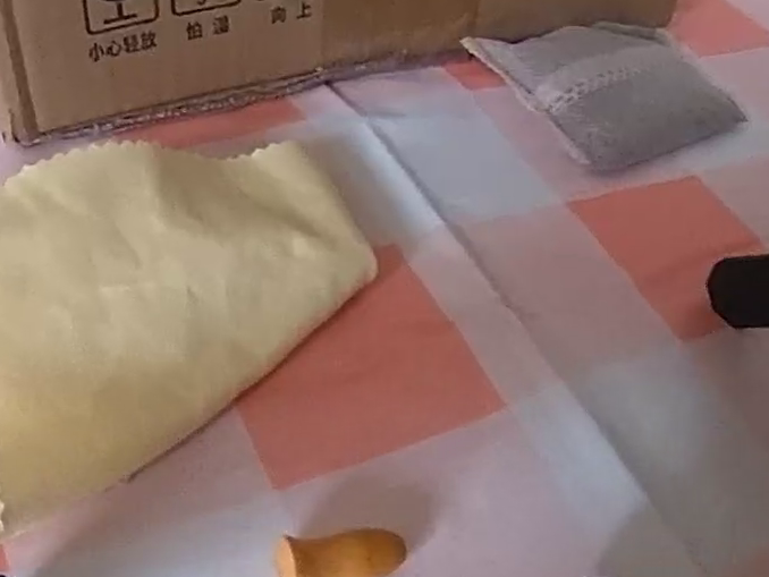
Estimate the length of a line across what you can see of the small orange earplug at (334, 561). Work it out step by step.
Real size ≈ 2.5 cm
Opposite edges: (277, 576), (406, 544)
Size in the image = √((406 − 277)² + (576 − 544)²) = 133 px
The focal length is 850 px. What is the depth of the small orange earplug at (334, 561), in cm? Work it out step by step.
Depth = focal length × real size ÷ size in the image = 850 × 2.5 ÷ 133 = 16.0 cm
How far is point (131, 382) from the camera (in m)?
0.169
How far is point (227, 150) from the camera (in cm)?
22.9
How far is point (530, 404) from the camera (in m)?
0.180
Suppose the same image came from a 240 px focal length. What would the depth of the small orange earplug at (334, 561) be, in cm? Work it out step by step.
Depth = focal length × real size ÷ size in the image = 240 × 2.5 ÷ 133 = 4.5 cm
